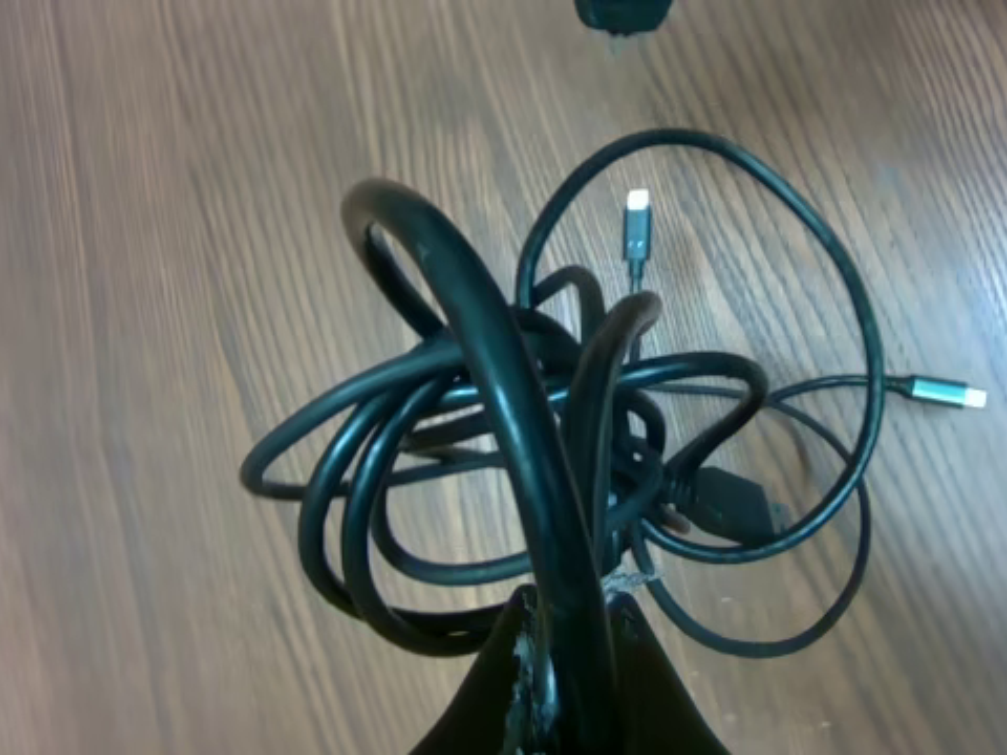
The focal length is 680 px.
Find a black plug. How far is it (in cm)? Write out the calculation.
Position in the image: (729, 510)
Endpoints: (695, 494), (782, 525)
Apparent size = √((782 − 695)² + (525 − 494)²) = 92 px
Actual size ≈ 4.3 cm
Depth = focal length × actual size ÷ apparent size = 680 × 4.3 ÷ 92 = 31.8 cm
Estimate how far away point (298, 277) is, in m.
0.393
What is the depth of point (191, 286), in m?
0.413
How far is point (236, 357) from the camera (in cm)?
40.1
